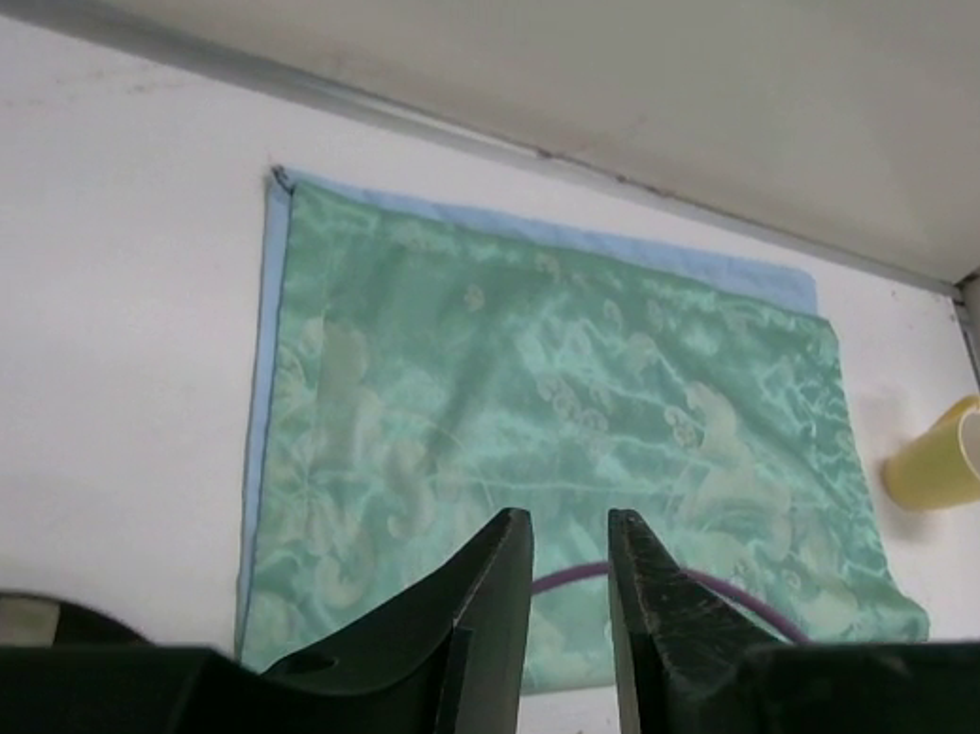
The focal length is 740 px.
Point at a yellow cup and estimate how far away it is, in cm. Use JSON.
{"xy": [960, 463], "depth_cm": 66.9}
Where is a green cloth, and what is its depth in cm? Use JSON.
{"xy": [465, 374], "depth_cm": 56.3}
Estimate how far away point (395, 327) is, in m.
0.552
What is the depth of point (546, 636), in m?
0.513
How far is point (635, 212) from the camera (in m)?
0.729
